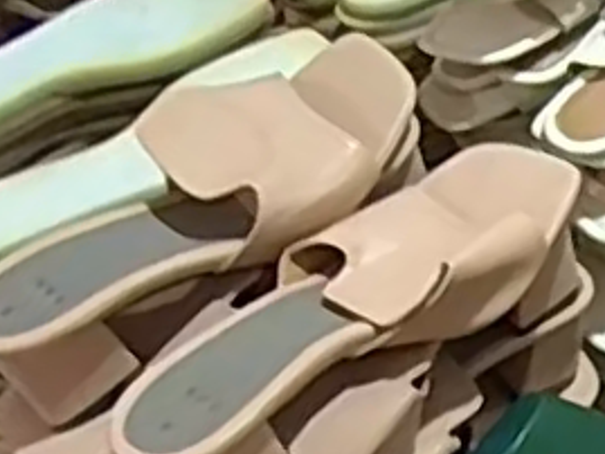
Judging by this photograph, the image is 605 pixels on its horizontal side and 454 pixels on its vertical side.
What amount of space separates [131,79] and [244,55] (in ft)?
0.215

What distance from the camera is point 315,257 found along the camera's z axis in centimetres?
58.6

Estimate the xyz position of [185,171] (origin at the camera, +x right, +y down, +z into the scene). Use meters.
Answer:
(-0.051, -0.025, 0.592)

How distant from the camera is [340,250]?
57.8 centimetres

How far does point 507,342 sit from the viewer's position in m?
0.619

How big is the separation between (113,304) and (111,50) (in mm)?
254

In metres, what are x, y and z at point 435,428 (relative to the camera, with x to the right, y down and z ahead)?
(0.061, 0.093, 0.575)

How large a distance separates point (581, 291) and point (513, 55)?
0.151m

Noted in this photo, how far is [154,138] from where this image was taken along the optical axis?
0.619 meters

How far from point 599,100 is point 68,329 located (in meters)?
0.286

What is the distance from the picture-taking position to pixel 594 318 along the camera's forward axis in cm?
69.9

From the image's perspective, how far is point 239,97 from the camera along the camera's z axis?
626 millimetres

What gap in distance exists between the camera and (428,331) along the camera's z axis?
0.533 meters

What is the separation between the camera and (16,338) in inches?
22.15

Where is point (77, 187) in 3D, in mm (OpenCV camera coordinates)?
(-116, -21, 706)

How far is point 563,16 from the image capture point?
0.703 meters
